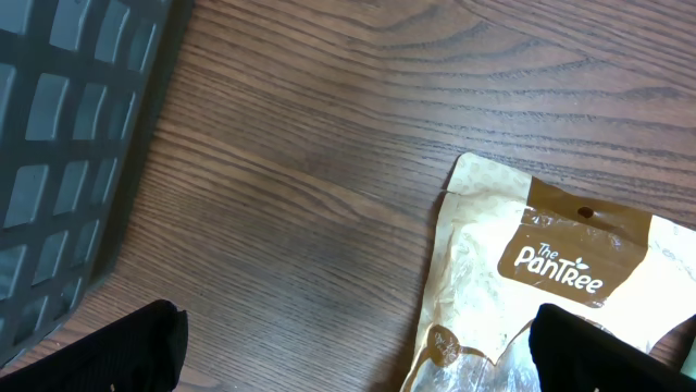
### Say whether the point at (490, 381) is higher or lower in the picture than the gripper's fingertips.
lower

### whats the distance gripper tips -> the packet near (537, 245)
15.1 cm

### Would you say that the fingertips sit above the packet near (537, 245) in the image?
no

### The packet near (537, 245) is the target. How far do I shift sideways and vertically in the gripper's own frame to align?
10.8 cm right, 4.0 cm down

